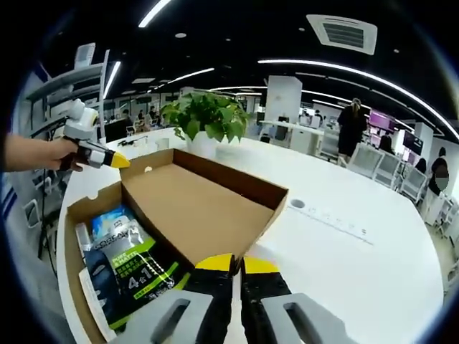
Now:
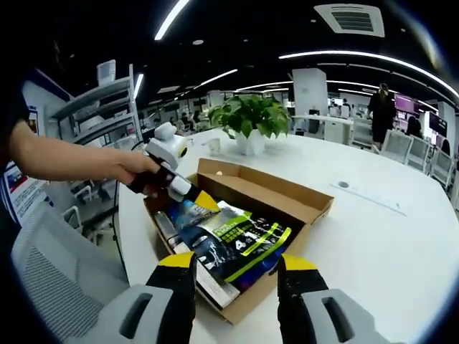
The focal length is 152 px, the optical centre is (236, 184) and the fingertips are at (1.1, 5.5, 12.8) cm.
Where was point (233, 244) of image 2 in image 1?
[126, 281]
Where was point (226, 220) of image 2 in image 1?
[128, 247]
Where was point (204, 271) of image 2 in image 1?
[98, 306]
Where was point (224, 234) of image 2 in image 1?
[121, 266]
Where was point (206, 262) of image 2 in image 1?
[99, 298]
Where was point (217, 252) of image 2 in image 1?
[110, 288]
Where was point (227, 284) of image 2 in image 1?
[111, 330]
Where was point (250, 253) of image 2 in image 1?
[140, 298]
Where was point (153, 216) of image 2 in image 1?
[73, 227]
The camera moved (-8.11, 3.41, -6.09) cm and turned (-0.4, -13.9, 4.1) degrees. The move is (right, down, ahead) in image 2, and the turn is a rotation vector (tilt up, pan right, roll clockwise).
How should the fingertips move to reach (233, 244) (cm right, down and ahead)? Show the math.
In image 1: (126, 281)
Lens distortion: too large to triangulate
Estimated depth ≈ 19.6 cm
Right of the camera ≈ -0.4 cm
Down from the camera ≈ 8.2 cm
From the fingertips = (right, down, depth) - fingertips = (-0.4, 8.2, 19.6) - (1.1, 5.5, 12.8) = (-1.5, 2.7, 6.8) cm
Between the fingers? no
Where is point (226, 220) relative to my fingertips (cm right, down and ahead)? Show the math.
In image 1: (128, 247)
Lens distortion: too large to triangulate
Estimated depth ≈ 24.2 cm
Right of the camera ≈ -1.5 cm
Down from the camera ≈ 5.9 cm
From the fingertips = (right, down, depth) - fingertips = (-1.5, 5.9, 24.2) - (1.1, 5.5, 12.8) = (-2.6, 0.4, 11.4) cm
Between the fingers? no
